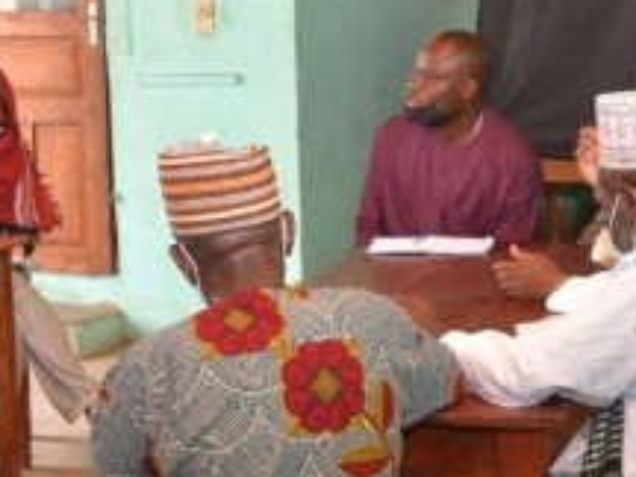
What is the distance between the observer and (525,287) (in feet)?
11.8

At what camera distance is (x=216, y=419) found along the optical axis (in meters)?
2.21

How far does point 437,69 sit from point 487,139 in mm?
289

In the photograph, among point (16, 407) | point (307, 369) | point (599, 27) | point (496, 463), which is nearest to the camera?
point (307, 369)

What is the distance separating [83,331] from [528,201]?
243 cm

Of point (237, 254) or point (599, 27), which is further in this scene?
point (599, 27)

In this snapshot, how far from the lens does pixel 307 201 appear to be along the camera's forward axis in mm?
6645

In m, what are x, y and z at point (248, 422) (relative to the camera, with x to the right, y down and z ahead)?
(-0.10, 0.26, 2.21)

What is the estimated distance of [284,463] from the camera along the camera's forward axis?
7.28ft

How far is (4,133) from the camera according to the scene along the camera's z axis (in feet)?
16.8

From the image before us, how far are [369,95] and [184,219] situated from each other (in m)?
4.86

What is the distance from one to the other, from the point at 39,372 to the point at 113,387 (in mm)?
2917

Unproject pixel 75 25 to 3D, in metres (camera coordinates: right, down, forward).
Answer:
(-1.07, -0.94, 6.93)

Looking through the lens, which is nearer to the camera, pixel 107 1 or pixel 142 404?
pixel 142 404

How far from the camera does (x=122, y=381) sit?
2.28 metres

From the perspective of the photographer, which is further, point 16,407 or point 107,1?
point 107,1

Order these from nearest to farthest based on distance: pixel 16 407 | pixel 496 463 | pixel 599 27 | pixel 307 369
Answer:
pixel 307 369 < pixel 496 463 < pixel 16 407 < pixel 599 27

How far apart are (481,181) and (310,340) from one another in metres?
2.75

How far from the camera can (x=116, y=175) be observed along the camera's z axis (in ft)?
22.6

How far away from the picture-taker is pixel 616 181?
2800 millimetres

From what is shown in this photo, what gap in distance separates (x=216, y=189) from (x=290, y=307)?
35cm

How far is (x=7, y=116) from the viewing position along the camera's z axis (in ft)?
16.8

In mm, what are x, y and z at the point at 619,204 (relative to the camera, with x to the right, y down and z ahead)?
(546, -60, 2877)
